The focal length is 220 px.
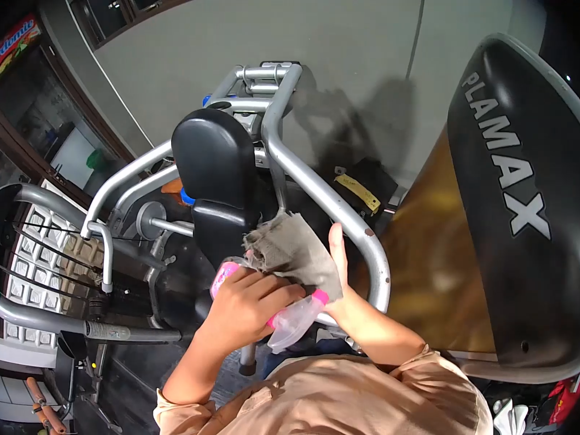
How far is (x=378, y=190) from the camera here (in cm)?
125.3

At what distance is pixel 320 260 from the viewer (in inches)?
11.73

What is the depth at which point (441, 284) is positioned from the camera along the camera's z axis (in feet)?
1.17

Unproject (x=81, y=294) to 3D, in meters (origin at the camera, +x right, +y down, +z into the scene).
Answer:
(-1.327, 0.470, 0.874)

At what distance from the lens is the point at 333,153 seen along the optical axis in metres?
1.35

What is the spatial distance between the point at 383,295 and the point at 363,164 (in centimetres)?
95.2

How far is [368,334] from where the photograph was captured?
309 mm

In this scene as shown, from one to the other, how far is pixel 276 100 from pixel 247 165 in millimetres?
253

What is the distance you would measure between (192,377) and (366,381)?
26.3 centimetres

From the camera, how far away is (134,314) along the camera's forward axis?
1.06 meters

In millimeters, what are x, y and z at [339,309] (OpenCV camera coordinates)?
(79, 146, 327)

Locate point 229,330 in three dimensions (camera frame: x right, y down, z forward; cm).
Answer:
(-6.9, 13.1, 22.8)

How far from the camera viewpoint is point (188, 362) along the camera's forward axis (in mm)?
252

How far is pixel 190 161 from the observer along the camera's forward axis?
575mm

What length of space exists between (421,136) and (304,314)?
1.12 m

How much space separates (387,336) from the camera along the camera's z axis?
11.88 inches
